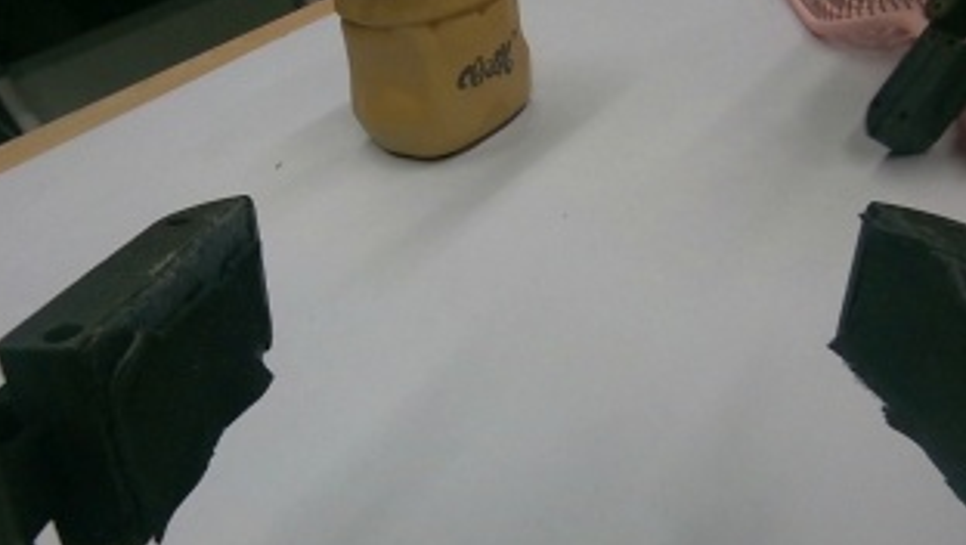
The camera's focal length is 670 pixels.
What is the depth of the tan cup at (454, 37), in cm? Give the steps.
True size: about 7.4 cm
Edge pixels: (347, 57), (518, 26)
Apparent size = sqrt((518 - 347)^2 + (57 - 26)^2) = 174 px
Depth = focal length * true size / apparent size = 670 * 7.4 / 174 = 28.5 cm
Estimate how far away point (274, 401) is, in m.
0.20
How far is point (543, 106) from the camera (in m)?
0.32
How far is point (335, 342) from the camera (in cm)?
21.9
